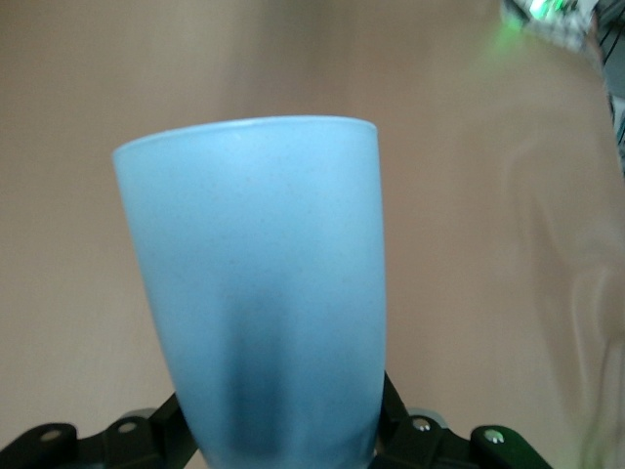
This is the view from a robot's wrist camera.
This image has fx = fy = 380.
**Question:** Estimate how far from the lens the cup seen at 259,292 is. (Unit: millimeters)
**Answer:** 88 millimeters.

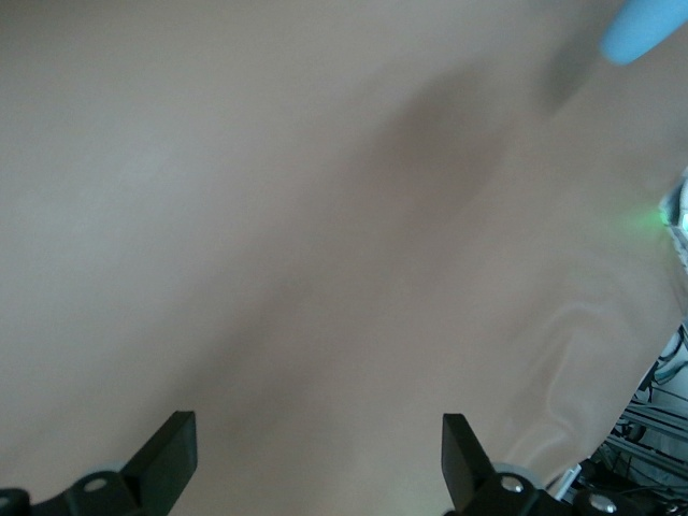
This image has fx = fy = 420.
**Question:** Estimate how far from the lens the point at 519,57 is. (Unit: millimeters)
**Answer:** 708 millimeters.

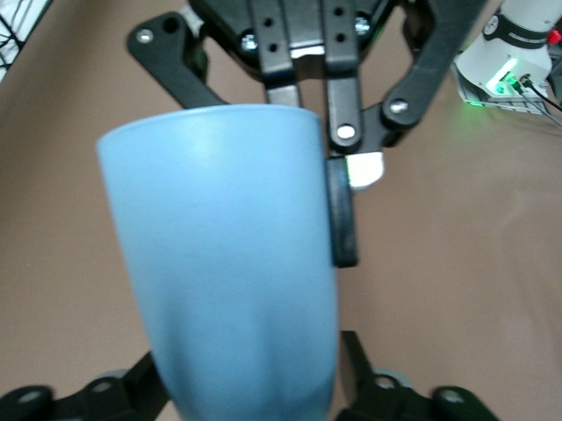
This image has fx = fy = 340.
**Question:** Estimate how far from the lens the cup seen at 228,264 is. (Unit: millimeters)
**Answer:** 88 millimeters.

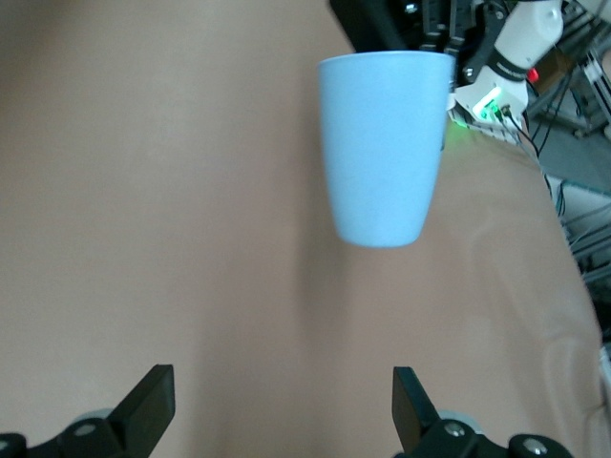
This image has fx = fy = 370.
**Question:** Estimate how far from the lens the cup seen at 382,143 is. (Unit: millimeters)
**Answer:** 257 millimeters.

